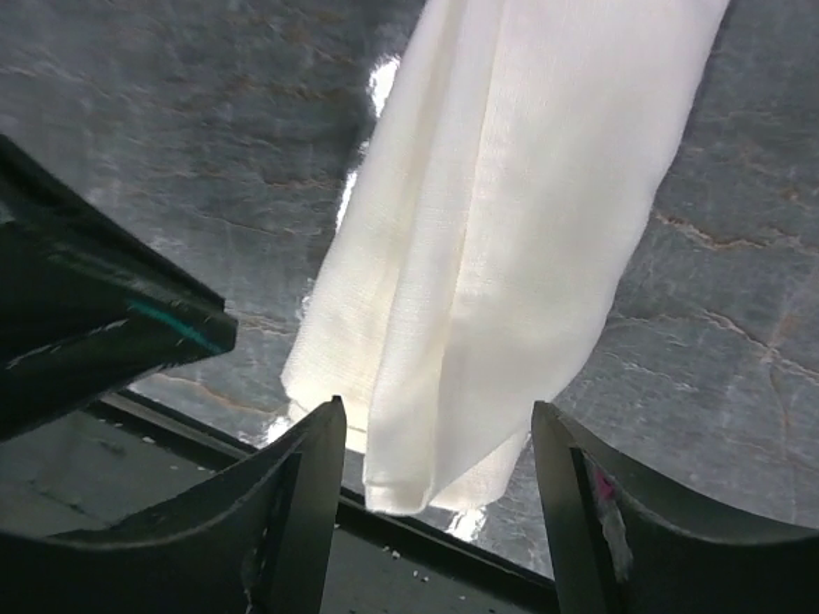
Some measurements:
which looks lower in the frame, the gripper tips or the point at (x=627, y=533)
the point at (x=627, y=533)
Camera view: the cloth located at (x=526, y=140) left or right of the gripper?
right
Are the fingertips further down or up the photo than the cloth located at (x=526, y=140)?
down
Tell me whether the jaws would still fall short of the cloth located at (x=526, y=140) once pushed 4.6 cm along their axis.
yep
